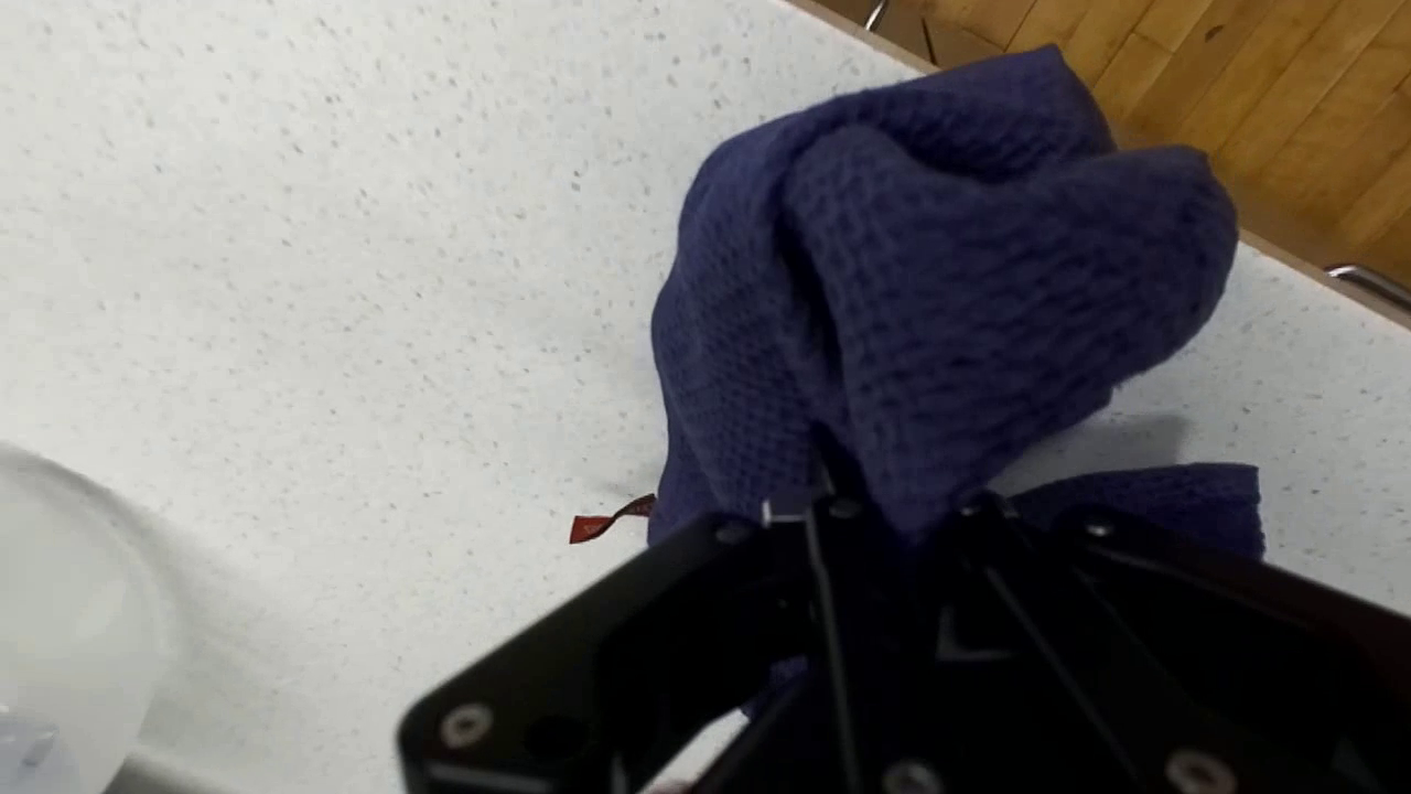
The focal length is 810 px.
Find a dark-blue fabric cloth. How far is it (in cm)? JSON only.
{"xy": [948, 263], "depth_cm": 10.9}
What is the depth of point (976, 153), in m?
0.132
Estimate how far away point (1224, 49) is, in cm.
95.4
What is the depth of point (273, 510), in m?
0.360
